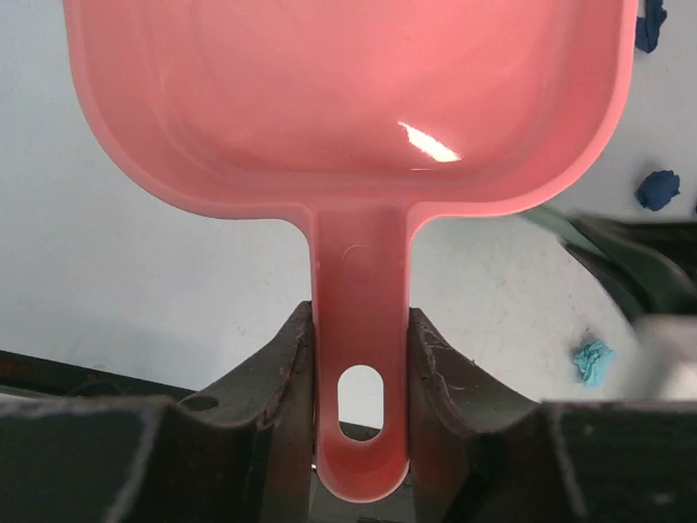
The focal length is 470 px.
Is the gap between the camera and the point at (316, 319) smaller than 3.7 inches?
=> no
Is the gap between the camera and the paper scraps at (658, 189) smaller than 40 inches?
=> yes
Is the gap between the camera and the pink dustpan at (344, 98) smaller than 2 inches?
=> no
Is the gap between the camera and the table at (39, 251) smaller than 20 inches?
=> yes
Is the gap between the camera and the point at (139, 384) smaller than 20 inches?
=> yes
